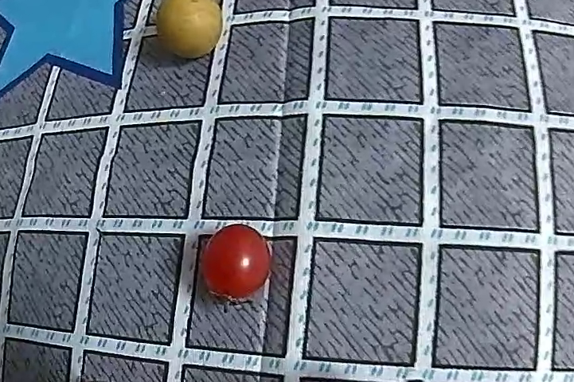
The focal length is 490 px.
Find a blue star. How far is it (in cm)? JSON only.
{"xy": [64, 17], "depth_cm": 20.4}
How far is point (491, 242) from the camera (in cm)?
14.1
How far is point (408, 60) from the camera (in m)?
0.157
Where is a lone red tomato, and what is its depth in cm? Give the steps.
Pixel: (236, 260)
Endpoints: (235, 224), (235, 302)
Span in pixels = 302 - 224 = 78 px
Physical span: about 2.3 cm
Depth = focal length * physical span / span in pixels = 490 * 2.3 / 78 = 14.4 cm
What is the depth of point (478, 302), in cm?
13.9
